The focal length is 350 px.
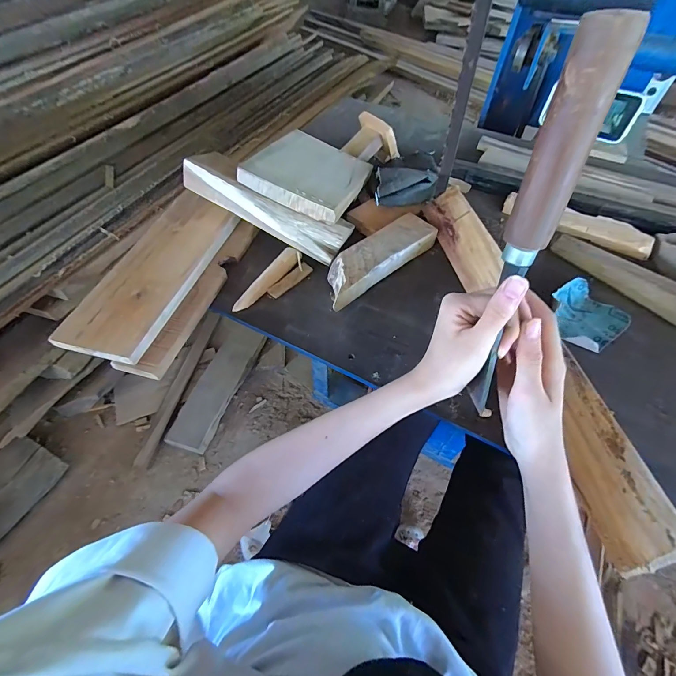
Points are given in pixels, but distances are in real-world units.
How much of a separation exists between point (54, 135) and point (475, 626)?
1673mm

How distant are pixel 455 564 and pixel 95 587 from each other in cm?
46.3

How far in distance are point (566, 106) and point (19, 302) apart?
4.476 feet

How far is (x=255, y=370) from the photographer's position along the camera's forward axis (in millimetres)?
1229

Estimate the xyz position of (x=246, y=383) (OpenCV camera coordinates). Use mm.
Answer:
(-320, 160, 1209)

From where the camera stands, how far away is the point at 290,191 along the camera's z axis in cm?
45.0

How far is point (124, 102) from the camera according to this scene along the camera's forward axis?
1.237 meters

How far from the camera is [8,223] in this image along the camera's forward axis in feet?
3.531

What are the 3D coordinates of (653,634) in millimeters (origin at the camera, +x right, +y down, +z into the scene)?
(772, 725, 846)

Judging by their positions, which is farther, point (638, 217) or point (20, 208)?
point (20, 208)

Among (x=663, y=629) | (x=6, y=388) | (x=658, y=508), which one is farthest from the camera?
(x=6, y=388)

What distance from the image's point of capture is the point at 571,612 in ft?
0.865

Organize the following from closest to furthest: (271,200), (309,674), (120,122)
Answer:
(309,674) → (271,200) → (120,122)

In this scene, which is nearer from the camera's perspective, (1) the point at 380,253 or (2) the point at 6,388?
(1) the point at 380,253

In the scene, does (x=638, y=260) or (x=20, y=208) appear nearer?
(x=638, y=260)

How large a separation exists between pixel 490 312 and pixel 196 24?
1.851m

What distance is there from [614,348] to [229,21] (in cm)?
190.2

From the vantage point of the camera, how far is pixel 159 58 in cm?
130.6

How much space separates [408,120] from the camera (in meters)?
0.748

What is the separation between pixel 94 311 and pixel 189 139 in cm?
132.3

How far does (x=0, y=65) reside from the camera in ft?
3.528

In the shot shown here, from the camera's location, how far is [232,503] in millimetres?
318

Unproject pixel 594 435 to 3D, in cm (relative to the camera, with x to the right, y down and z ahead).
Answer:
(23.2, 8.8, 31.3)
